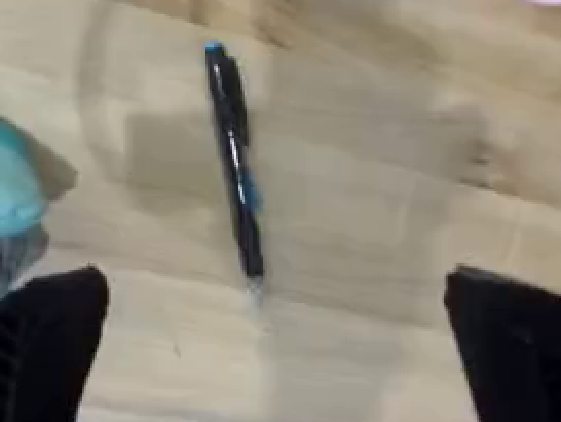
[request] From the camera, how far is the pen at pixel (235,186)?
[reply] Approx. 40.7 cm
